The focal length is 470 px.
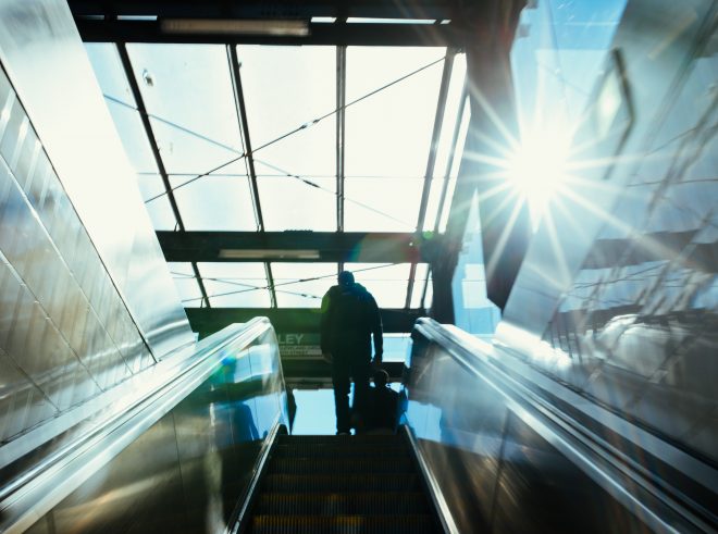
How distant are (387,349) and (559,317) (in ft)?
40.8

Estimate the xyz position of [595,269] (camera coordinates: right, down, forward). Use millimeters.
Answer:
(1189, 11, 2381)

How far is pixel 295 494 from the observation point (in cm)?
331

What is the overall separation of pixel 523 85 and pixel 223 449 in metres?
4.93

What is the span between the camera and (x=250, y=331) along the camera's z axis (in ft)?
14.6

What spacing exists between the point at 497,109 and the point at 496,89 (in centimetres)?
28

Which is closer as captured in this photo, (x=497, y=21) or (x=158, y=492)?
(x=158, y=492)

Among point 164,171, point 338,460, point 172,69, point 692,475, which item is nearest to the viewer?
point 692,475

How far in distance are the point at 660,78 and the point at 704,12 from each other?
0.33 meters

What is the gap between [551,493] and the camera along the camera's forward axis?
5.20ft

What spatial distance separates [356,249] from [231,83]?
4.34 meters

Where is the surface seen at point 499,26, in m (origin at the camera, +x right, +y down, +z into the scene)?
(1.78, -3.04, 5.98)

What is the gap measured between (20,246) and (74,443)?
119 centimetres

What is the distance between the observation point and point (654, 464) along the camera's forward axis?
124 centimetres

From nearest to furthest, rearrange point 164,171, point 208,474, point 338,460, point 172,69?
point 208,474, point 338,460, point 172,69, point 164,171

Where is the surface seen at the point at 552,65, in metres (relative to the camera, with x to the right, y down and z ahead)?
(1.83, -1.90, 4.48)

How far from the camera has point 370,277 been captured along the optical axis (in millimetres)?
12273

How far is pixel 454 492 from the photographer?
8.91 ft

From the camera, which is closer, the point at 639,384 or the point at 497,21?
the point at 639,384

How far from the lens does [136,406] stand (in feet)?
6.31

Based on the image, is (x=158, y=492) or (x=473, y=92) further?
(x=473, y=92)

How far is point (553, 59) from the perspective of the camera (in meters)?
4.44

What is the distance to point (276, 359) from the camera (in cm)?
621
